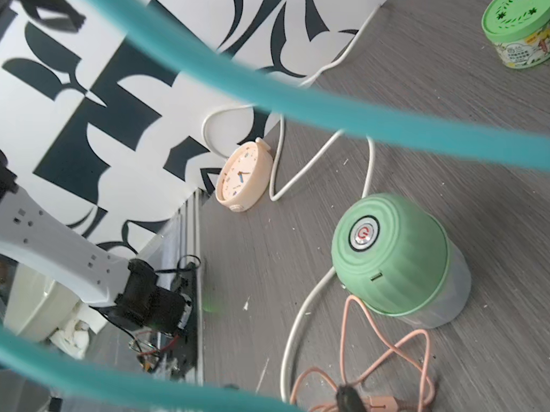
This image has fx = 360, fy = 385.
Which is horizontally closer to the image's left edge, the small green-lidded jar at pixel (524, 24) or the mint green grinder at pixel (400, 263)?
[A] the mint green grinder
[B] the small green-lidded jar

[A]

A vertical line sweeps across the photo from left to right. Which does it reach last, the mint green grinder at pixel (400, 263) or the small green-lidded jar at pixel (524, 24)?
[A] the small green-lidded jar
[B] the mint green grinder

[A]

